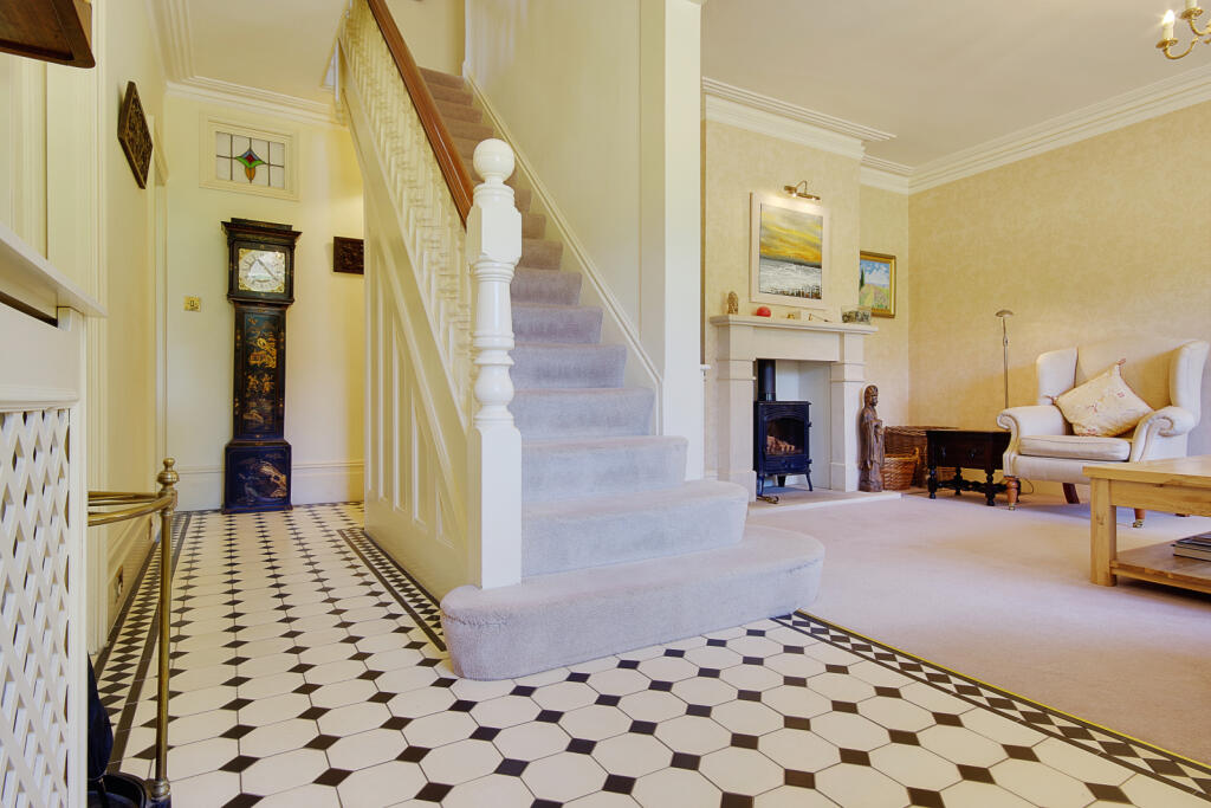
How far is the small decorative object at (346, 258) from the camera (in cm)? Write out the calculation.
Edge pixels: (348, 237), (348, 274)
Physical span ≈ 27.6 cm
Span in pixels = 274 - 237 = 37 px
Focal length ≈ 640 px
Distance from the camera = focal length × physical span / span in pixels = 640 × 27.6 / 37 = 477.4 cm
